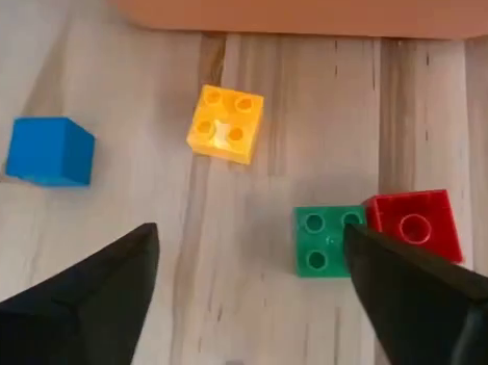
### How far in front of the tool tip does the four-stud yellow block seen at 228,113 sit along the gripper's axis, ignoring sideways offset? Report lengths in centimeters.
7.3

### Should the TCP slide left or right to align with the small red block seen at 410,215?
right

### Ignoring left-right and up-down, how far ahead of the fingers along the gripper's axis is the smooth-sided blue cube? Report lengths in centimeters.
6.3

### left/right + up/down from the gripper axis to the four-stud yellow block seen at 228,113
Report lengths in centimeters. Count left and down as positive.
(0.9, -2.7)

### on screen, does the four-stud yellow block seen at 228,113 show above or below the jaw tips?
above

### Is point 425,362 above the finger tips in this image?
no

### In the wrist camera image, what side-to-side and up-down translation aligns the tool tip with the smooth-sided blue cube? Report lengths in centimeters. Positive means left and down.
(9.4, -1.3)

